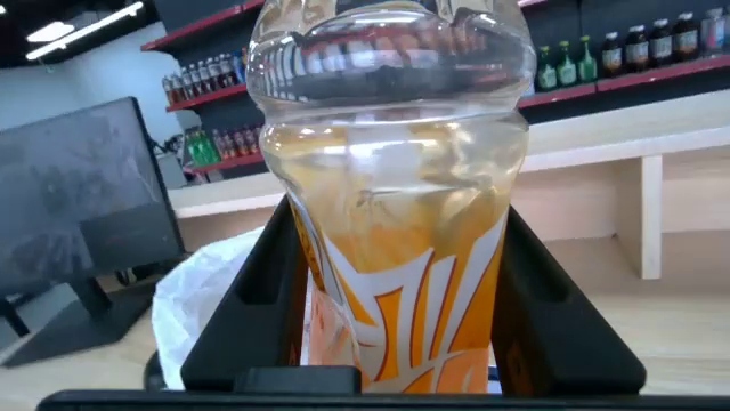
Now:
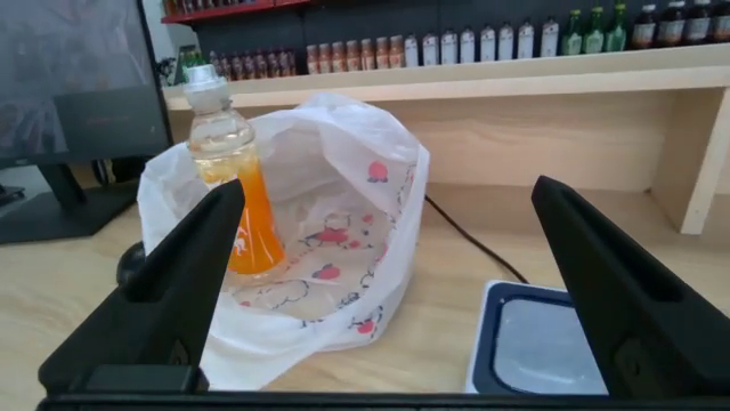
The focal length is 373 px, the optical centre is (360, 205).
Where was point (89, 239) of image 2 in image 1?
[116, 345]
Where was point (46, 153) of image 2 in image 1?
[75, 271]
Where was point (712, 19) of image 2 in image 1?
[673, 37]
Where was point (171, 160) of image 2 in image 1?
[179, 278]
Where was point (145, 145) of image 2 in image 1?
[159, 251]
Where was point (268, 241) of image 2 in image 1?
hidden
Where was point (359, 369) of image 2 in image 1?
out of view
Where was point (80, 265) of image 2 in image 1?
[111, 374]
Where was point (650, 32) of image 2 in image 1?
[618, 56]
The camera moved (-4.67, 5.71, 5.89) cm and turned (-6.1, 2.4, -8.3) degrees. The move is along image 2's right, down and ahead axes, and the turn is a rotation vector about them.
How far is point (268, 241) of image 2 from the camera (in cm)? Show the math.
In image 1: hidden, so can't triangulate
Depth by eye ≈ 42.3 cm
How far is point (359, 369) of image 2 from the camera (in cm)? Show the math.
In image 1: out of view, so can't triangulate
Depth by eye ≈ 31.2 cm
